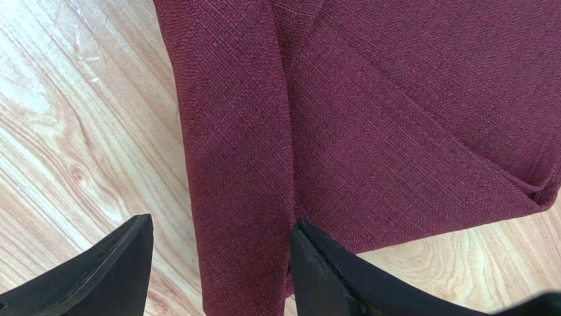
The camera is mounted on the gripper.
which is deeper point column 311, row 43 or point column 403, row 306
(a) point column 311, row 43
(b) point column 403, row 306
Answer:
a
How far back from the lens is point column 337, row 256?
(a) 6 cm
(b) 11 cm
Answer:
b
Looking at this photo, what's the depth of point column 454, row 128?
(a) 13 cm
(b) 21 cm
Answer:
b
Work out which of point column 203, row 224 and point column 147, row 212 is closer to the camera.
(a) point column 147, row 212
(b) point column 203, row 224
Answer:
b
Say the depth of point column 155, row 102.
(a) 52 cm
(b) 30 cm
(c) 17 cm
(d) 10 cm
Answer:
c
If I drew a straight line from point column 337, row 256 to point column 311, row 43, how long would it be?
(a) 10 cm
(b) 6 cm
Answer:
a
